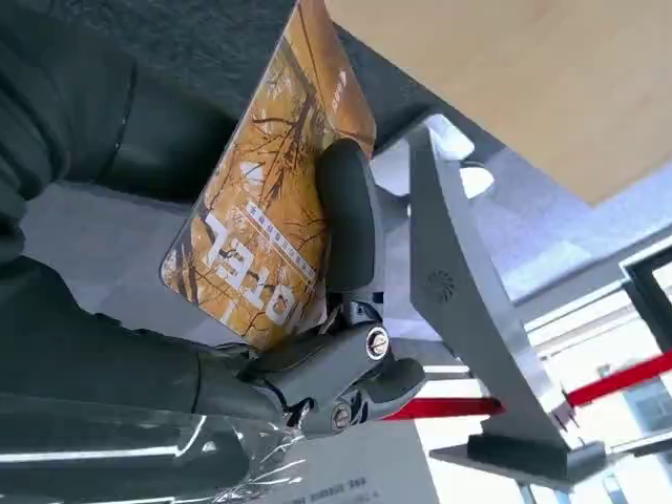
Q1. Check whether the distance from the camera to pixel column 517, row 404 exceeds 80in.
[A] No
[B] Yes
A1. [A] No

Q2. I'd like the distance from the camera to pixel column 491, row 317.
[A] 11.9in
[B] 28.5in
[C] 44.2in
[D] 18.4in
A2. [C] 44.2in

Q3. depth check: pixel column 525, row 186 beyond pixel column 502, row 398?
[A] No
[B] Yes
A3. [B] Yes

Q4. Judging by depth only, is pixel column 628, row 131 nearer to the viewer than pixel column 488, row 313?
[A] No
[B] Yes
A4. [B] Yes

